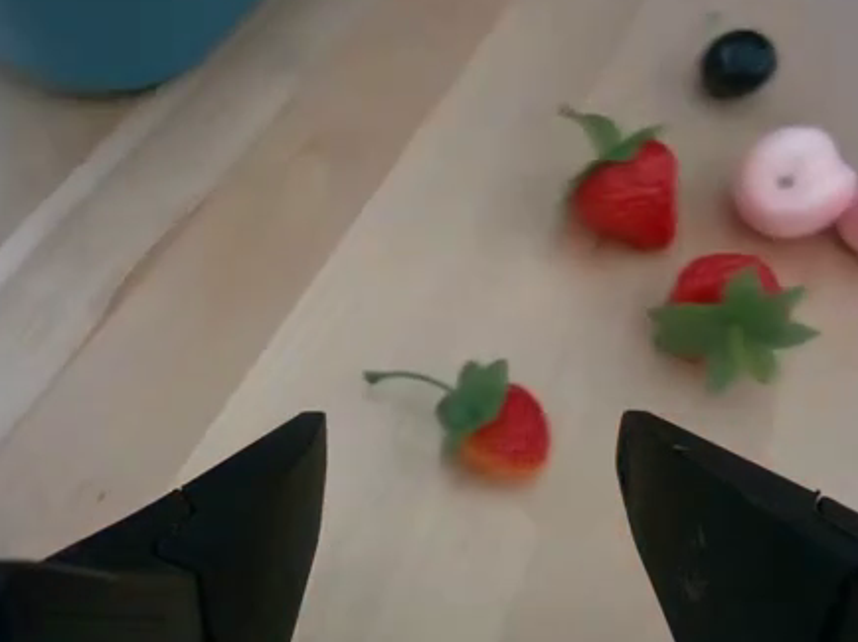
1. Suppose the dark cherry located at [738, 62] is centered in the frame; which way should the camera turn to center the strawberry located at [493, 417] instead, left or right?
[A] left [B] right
[A]
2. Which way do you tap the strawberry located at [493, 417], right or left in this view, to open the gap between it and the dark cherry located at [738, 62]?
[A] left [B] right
[A]
